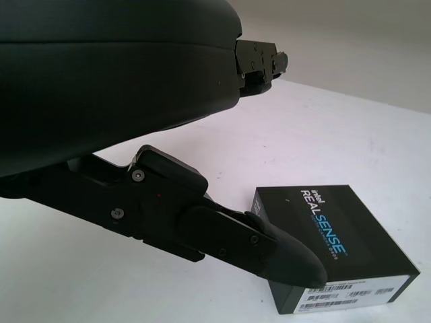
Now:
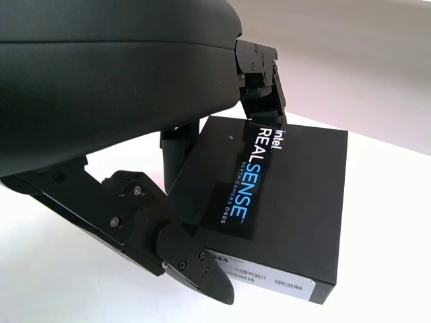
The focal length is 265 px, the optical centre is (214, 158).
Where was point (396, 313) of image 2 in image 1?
out of view
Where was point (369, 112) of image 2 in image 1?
[424, 84]
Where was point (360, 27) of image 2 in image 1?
out of view
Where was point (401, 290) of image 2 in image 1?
out of view
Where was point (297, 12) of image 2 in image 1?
out of view
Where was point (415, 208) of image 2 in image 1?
out of view
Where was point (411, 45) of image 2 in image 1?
out of view
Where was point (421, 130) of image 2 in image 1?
out of view
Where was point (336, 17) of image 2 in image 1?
out of view
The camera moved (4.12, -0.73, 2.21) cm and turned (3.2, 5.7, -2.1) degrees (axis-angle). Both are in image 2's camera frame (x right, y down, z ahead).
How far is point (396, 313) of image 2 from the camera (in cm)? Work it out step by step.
Match in image 1: out of view, so can't triangulate
Depth ≈ 21.9 cm
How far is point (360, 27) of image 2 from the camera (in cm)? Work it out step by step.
Match in image 1: out of view, so can't triangulate
Depth ≈ 40.4 cm
